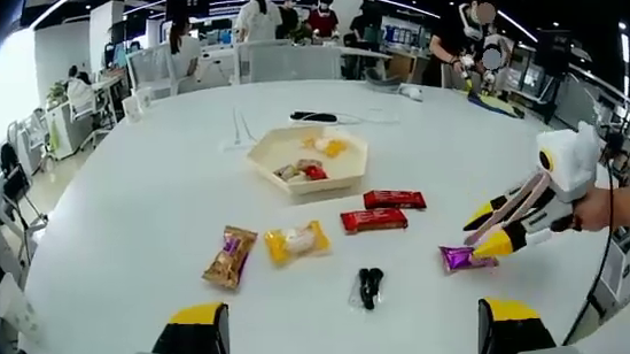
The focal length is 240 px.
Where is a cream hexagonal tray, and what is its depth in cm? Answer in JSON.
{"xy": [280, 148], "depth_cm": 45.3}
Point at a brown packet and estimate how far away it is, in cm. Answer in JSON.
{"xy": [224, 271], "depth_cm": 21.9}
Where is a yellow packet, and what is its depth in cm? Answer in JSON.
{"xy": [288, 244], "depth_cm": 26.4}
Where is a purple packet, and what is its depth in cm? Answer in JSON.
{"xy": [456, 258], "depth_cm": 27.3}
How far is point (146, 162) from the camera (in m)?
0.384
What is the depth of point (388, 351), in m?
0.192
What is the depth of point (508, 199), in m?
0.259
